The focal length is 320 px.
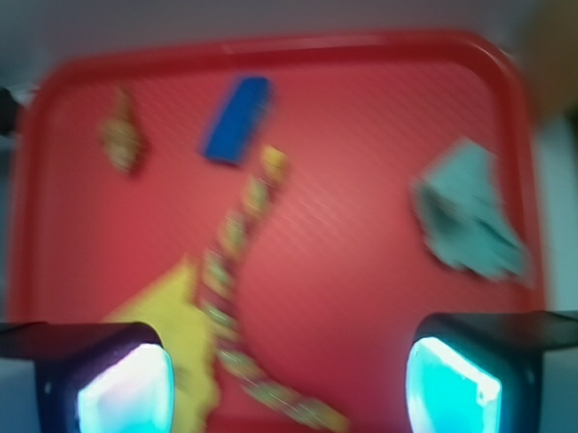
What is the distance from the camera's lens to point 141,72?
0.289 metres

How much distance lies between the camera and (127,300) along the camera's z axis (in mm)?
258

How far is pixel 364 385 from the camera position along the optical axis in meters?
0.234

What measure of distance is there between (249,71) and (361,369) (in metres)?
0.258

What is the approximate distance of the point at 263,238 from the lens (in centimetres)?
25.5

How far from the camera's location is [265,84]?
26.8 centimetres

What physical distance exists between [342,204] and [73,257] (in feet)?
0.784

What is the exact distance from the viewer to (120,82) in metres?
0.293

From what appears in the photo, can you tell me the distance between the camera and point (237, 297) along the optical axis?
0.249m

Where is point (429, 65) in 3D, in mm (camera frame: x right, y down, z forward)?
(117, -125, 267)

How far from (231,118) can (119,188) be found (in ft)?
0.385

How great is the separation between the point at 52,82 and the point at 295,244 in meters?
0.278

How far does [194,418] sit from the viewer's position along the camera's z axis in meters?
0.236

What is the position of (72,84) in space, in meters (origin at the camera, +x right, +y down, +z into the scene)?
(-0.207, -0.128, 0.293)

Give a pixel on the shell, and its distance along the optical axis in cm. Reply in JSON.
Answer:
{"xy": [120, 137], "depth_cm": 26.9}
